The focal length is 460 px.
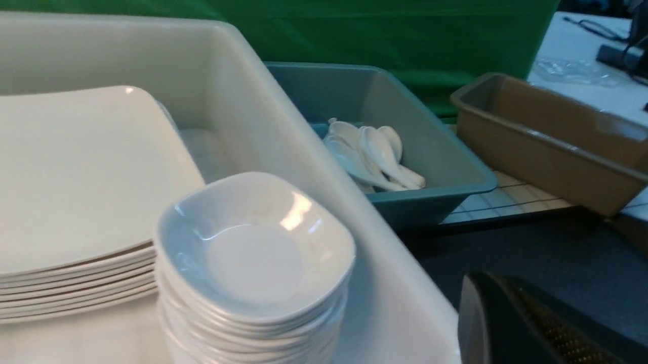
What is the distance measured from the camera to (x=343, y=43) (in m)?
0.667

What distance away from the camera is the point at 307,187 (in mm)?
402

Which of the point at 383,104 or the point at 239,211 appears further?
the point at 383,104

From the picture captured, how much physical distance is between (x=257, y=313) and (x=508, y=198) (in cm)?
50.1

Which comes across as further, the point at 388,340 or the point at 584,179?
the point at 584,179

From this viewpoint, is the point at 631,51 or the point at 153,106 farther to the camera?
the point at 631,51

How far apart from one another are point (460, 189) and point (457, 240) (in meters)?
0.093

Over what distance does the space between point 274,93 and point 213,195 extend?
156 millimetres

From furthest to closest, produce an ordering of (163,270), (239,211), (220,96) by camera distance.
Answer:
(220,96)
(239,211)
(163,270)

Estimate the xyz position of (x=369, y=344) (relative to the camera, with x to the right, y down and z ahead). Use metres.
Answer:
(0.033, 0.120, 0.350)

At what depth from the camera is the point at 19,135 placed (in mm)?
452

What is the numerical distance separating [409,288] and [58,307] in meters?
0.274

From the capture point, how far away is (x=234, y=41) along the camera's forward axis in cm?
53.9

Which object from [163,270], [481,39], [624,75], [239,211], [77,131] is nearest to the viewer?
[163,270]

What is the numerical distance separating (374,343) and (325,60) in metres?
0.450

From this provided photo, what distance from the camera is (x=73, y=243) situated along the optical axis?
15.02 inches

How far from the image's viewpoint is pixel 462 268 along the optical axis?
1.758 ft

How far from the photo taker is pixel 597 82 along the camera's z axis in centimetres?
112.6

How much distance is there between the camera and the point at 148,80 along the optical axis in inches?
22.11

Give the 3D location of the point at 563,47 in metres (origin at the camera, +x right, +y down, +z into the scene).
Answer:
(0.669, -0.397, 1.295)

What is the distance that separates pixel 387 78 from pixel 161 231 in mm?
472

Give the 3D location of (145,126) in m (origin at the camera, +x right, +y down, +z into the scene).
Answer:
(-0.197, -0.067, 0.502)

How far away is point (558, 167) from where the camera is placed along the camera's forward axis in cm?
65.0
